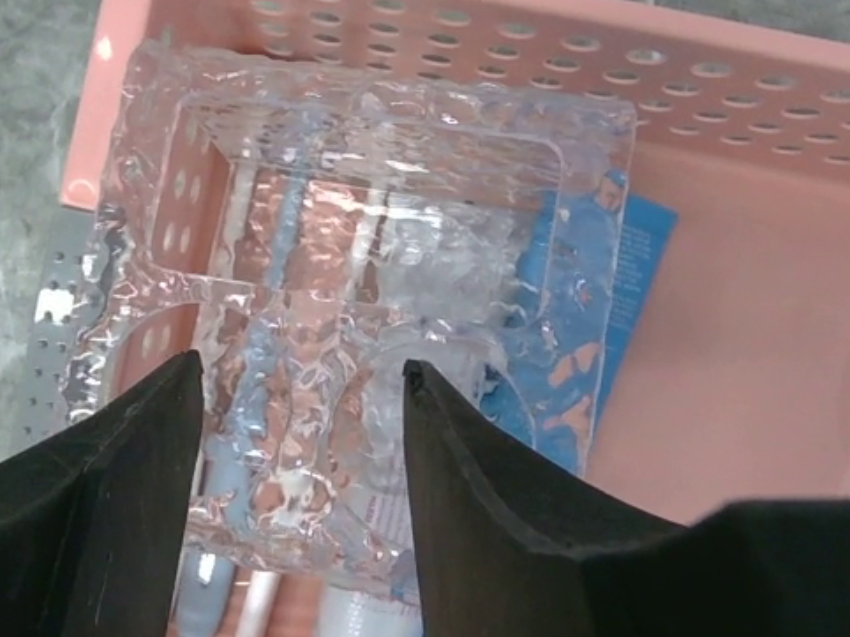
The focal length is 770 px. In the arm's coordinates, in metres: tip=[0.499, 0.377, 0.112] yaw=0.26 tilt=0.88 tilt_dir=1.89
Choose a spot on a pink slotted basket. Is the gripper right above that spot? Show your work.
Pink slotted basket: pixel (840, 369)
Going straight down, the gripper lands at: (304, 367)
Gap right in the image: about 0.158 m
Gap up in the image: about -0.008 m
Image right, in the arm's axes = (cos(yaw), sin(yaw)) = (cos(0.26), sin(0.26)) = (0.966, 0.257)
Image up, in the arm's axes = (-sin(yaw), cos(yaw)) = (-0.257, 0.966)
Move = gap right * image right + gap up * image up = 0.158 * (0.966, 0.257) + (-0.008) * (-0.257, 0.966) = (0.155, 0.033) m
Goal = tip + move = (0.499, 0.377) + (0.155, 0.033) = (0.654, 0.410) m
Distance to move = sqrt(0.155^2 + 0.033^2) = 0.158 m
Lined up (within 0.02 m)? 0.158 >= 0.02, so no
